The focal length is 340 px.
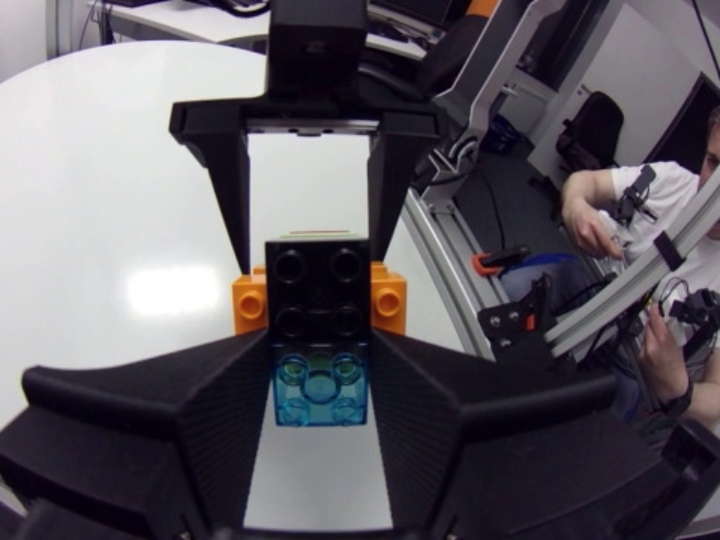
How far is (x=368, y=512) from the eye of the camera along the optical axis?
248mm

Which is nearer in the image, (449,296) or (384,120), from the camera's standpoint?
(384,120)

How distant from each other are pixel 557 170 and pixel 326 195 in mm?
3102

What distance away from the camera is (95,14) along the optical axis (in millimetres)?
665

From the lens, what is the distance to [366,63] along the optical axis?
0.92m

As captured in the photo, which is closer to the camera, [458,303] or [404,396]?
[404,396]

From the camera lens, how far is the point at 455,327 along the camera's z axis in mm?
409

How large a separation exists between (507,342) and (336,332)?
12.60 inches

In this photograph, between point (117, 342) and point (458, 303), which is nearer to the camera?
point (117, 342)

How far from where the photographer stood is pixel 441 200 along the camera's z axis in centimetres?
47.9

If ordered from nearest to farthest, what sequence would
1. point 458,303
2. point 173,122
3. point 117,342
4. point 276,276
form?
1. point 276,276
2. point 173,122
3. point 117,342
4. point 458,303

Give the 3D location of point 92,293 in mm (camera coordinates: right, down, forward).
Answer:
(-254, 28, 253)

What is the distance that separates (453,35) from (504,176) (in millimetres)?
1673

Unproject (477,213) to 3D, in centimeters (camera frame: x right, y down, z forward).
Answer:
(72.3, -32.8, 197.0)

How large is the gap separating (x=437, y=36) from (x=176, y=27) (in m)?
1.71

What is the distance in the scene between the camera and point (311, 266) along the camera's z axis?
0.10m

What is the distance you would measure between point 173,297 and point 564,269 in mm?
865

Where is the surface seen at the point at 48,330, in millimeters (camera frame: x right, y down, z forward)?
(-281, 64, 212)

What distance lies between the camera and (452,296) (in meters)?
0.42

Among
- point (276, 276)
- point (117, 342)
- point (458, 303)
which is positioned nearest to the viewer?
point (276, 276)

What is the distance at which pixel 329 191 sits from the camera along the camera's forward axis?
46.7cm

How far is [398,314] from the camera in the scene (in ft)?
0.38

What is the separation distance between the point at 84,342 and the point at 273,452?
195mm
